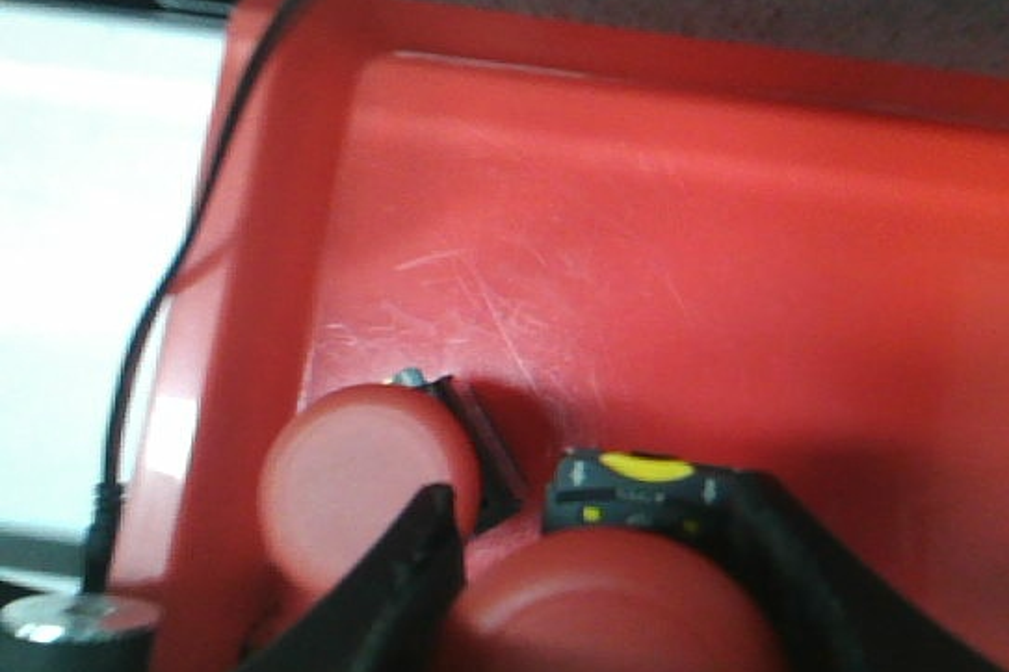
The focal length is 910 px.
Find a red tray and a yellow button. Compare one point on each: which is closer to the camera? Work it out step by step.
Red tray: at (682, 247), depth ≈ 23.9 cm
Yellow button: at (645, 470), depth ≈ 10.7 cm
Compare the depths: 10.7 < 23.9
Answer: yellow button
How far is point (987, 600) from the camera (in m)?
0.227
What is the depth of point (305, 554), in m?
0.156
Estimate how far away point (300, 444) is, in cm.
15.9
